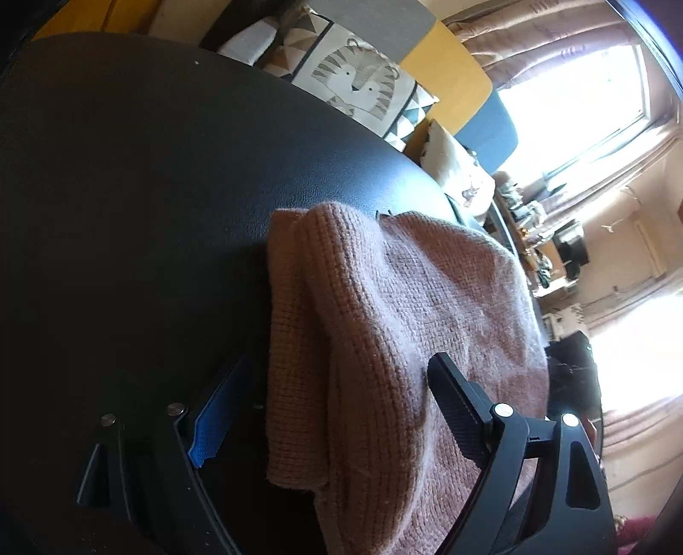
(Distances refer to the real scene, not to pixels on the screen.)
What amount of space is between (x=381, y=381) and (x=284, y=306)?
0.179ft

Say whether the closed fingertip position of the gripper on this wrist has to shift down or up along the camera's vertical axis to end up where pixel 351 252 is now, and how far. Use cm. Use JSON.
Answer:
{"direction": "up", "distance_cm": 4.9}

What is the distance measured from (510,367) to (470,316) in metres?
0.063

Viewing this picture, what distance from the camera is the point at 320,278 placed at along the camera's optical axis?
110 millimetres

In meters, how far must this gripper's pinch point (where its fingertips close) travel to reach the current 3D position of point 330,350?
0.020

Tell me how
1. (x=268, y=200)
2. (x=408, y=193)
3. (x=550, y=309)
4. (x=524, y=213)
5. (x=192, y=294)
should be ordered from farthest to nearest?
(x=550, y=309) → (x=524, y=213) → (x=408, y=193) → (x=268, y=200) → (x=192, y=294)

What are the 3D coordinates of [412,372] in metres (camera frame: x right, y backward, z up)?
(0.030, -0.099, -0.036)

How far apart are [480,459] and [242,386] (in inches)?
3.87

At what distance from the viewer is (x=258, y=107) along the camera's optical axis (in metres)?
0.203

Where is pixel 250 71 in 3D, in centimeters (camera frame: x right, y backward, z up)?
(-10.3, -22.4, 25.5)

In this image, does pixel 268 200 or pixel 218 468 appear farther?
pixel 268 200

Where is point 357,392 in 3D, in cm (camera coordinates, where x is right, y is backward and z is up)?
(0.8, -9.4, -4.1)

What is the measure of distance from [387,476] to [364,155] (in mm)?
312

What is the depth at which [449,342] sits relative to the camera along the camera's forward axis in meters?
0.142

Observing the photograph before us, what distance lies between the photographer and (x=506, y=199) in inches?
53.43

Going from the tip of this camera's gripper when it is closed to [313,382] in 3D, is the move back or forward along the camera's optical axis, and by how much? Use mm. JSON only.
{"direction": "back", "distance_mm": 22}

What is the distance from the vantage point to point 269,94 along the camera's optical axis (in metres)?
0.226

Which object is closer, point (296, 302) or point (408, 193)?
point (296, 302)

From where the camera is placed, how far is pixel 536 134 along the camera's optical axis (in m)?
1.024

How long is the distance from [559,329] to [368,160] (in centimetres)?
324.5

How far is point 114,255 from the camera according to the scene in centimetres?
9.3

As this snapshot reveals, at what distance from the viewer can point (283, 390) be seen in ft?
0.343

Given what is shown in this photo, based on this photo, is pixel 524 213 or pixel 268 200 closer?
pixel 268 200

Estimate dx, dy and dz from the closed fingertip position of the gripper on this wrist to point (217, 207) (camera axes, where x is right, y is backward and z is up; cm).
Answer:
(-7.2, -1.1, 8.1)

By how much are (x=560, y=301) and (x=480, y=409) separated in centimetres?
331.2

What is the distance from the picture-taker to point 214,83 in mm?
180

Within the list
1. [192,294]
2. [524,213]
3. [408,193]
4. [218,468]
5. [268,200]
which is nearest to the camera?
[218,468]
